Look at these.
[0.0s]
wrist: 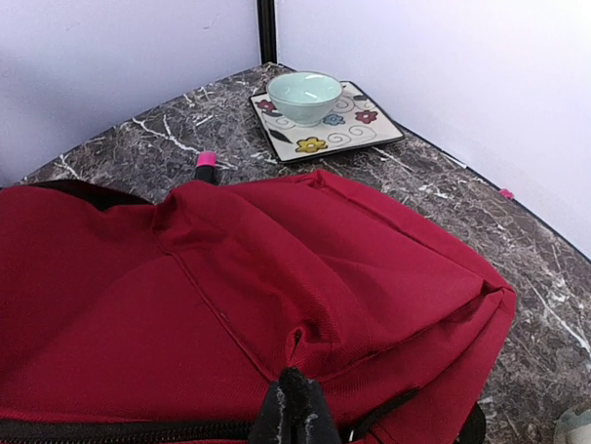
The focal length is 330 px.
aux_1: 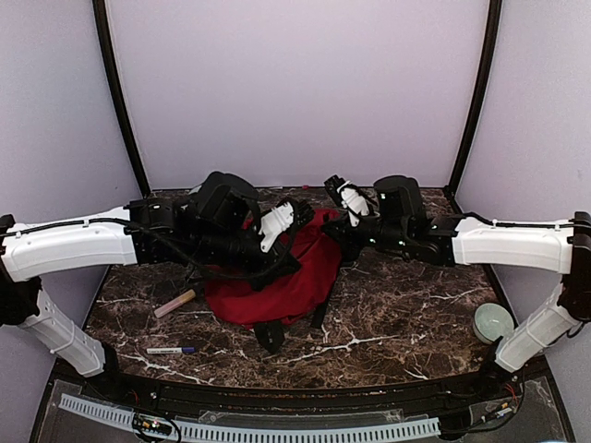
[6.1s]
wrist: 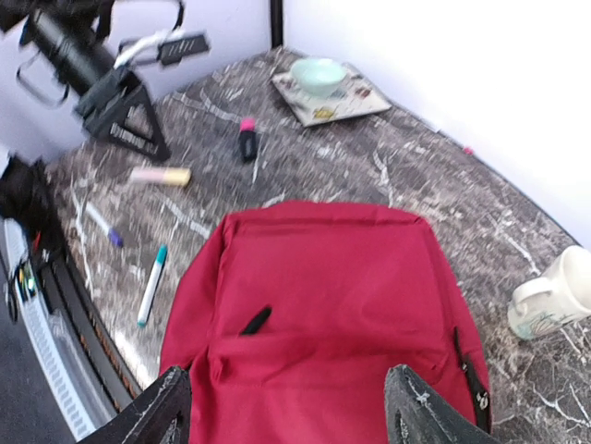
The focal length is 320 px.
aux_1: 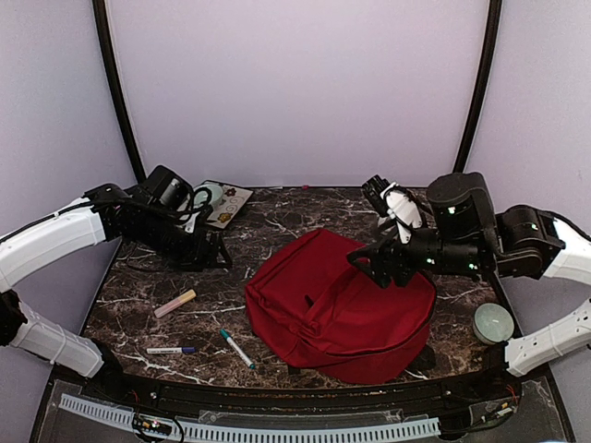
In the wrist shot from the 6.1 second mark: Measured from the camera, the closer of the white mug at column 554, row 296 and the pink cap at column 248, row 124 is the white mug.
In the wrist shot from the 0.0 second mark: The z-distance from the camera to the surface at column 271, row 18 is 68.5 cm.
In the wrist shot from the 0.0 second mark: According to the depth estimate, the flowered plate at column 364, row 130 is 52.0 cm from the camera.
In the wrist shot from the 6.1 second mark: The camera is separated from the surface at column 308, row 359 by 27.6 cm.
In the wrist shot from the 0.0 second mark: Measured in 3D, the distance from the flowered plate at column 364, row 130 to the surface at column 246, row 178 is 21.0 cm.
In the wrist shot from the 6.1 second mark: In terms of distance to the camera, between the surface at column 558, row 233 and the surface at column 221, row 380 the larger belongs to the surface at column 558, row 233.
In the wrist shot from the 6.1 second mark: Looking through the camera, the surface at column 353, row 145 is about 57.4 cm away.
